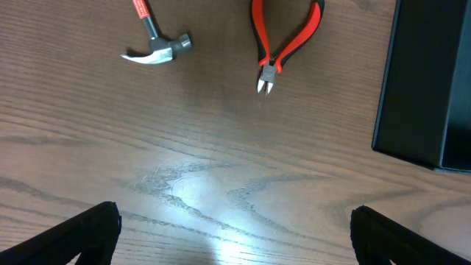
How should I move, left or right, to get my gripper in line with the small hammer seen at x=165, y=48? left
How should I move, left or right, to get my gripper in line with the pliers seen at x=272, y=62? right
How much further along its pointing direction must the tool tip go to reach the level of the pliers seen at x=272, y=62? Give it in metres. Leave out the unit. 0.173
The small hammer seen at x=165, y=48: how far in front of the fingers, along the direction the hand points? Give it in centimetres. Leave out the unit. 16.5
